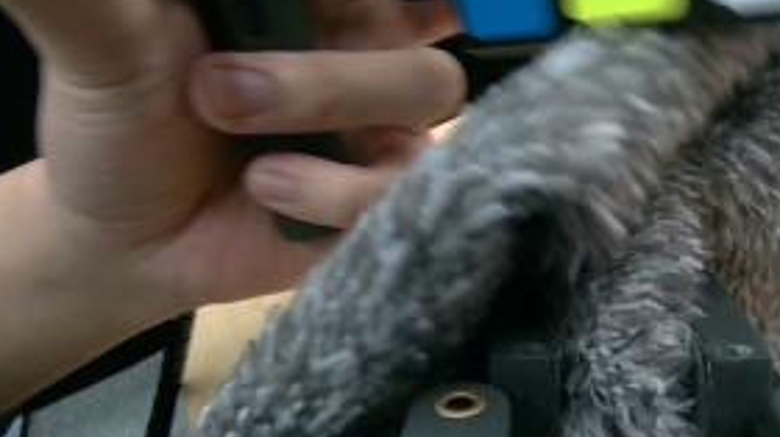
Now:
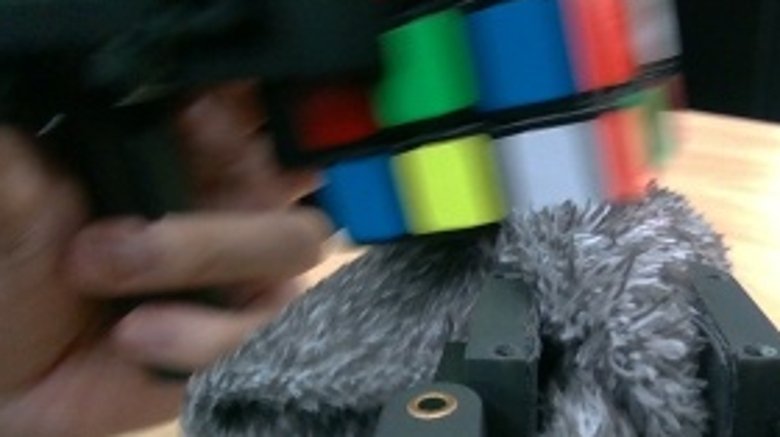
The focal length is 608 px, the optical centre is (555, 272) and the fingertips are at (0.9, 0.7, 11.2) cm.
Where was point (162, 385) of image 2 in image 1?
[299, 240]
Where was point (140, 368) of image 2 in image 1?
[273, 222]
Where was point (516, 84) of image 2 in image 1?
out of view
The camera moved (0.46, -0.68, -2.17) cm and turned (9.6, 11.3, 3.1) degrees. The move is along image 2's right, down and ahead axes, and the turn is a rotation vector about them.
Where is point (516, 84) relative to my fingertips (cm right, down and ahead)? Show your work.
Same point in image 1: out of view, so can't triangulate
Depth by eye ≈ 9.4 cm
Right of the camera = (x - centre x) × depth / focal length = (516 - 555) × 9.4 / 608 = -0.6 cm
Down from the camera = (y - centre y) × depth / focal length = (84 - 272) × 9.4 / 608 = -2.9 cm
Offset = (right, down, depth) - fingertips = (-0.6, -2.9, 9.4) - (0.9, 0.7, 11.2) = (-1.5, -3.6, -1.8) cm
Is that point where the fingertips would close? no
